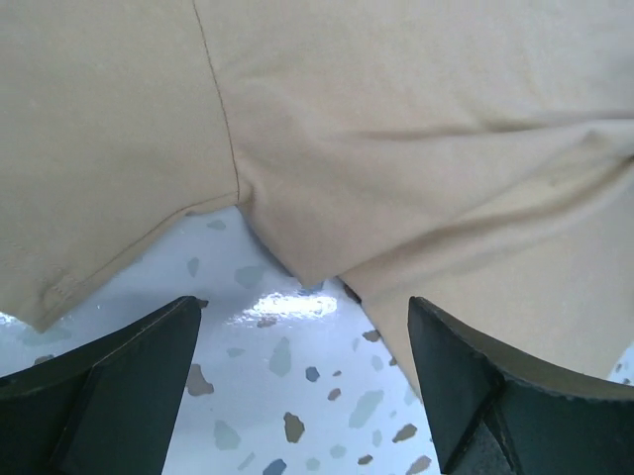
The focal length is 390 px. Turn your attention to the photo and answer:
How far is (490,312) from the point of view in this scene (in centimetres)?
26.9

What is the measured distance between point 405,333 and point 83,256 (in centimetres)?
17.6

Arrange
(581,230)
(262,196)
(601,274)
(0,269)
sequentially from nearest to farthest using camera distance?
1. (0,269)
2. (262,196)
3. (581,230)
4. (601,274)

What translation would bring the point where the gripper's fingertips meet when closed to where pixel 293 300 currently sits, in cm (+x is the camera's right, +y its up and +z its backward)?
(-0.7, -0.6, -5.2)

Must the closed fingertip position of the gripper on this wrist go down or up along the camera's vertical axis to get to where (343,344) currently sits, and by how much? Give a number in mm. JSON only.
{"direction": "down", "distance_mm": 34}

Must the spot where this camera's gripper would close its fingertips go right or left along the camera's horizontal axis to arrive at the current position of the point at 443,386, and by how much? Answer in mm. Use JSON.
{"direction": "right", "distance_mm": 41}

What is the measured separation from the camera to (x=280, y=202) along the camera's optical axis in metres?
0.190

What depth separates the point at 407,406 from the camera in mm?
245

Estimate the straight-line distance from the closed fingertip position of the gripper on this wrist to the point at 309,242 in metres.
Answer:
0.056

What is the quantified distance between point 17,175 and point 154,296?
0.068 metres

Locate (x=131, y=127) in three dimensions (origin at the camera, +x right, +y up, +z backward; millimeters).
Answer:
(-78, 46, -156)

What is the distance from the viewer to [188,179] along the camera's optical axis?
169 millimetres

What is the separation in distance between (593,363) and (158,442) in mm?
373

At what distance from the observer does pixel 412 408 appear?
0.247m

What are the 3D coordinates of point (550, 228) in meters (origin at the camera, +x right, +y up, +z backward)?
(0.170, 0.009, -0.287)

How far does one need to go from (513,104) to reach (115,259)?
0.829 feet

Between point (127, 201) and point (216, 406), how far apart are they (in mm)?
106

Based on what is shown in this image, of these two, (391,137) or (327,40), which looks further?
(391,137)

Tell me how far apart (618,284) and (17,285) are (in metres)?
0.429

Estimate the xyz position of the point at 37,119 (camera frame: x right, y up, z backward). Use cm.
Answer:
(-10.7, 4.5, -14.2)

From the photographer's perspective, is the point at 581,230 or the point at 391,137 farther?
the point at 581,230

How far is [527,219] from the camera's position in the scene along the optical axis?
0.900 feet

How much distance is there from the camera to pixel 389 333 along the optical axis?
0.231 metres

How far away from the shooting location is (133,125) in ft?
0.514

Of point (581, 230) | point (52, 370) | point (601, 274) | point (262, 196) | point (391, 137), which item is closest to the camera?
point (52, 370)

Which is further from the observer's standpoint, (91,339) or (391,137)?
(391,137)

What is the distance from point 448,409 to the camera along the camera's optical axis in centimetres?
10.2
